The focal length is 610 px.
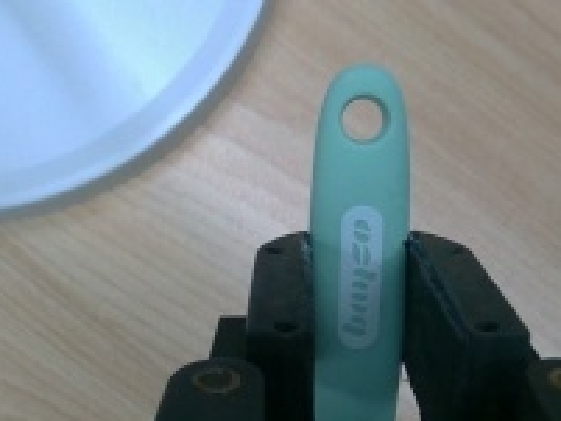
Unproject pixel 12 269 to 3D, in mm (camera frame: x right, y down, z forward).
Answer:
(-87, 19, 201)

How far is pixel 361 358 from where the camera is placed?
0.345 feet

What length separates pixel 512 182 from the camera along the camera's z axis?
201 millimetres

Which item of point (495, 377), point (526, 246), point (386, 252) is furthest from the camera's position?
point (526, 246)

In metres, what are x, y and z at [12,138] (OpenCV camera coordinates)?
(-0.087, -0.023, 0.202)

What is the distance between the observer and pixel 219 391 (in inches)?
2.66

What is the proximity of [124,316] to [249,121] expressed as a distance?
0.254 feet

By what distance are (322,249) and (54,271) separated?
12.8cm

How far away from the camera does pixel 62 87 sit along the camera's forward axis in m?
0.20

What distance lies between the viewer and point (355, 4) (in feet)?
0.72

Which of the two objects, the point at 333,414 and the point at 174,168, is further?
the point at 174,168

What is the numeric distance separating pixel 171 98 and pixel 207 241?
0.157ft

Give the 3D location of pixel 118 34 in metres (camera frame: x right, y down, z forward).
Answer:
(-0.054, -0.059, 0.209)

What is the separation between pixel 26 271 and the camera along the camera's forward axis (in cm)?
20.1

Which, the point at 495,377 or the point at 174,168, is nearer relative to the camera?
the point at 495,377

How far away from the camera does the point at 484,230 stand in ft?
0.65

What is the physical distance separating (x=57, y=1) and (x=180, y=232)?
89 millimetres

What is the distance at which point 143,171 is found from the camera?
0.681 ft

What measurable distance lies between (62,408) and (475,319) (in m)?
0.15

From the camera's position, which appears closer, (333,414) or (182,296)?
(333,414)

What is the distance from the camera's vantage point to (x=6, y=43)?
20.9cm

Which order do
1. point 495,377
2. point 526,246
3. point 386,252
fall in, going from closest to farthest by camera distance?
point 495,377
point 386,252
point 526,246

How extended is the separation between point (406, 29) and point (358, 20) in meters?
0.02
